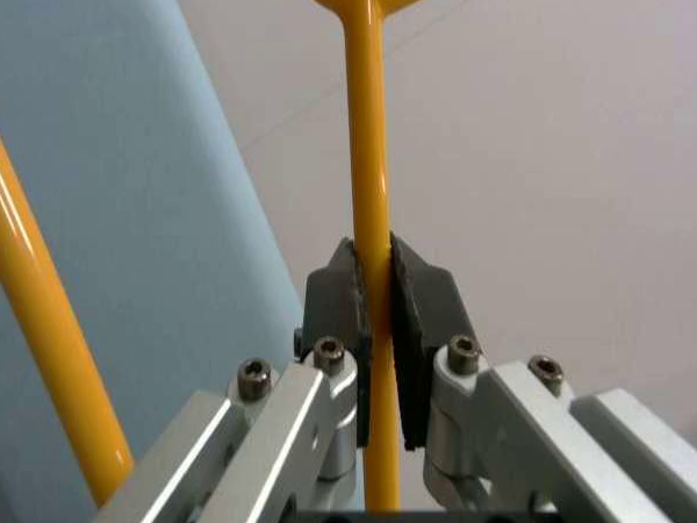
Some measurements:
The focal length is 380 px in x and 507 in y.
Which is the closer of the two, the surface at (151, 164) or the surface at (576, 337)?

the surface at (151, 164)

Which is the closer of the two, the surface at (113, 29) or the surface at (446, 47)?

the surface at (113, 29)

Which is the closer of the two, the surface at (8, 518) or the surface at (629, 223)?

the surface at (8, 518)

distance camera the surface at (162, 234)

about 0.474 meters

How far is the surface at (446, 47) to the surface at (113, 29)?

about 0.524 meters

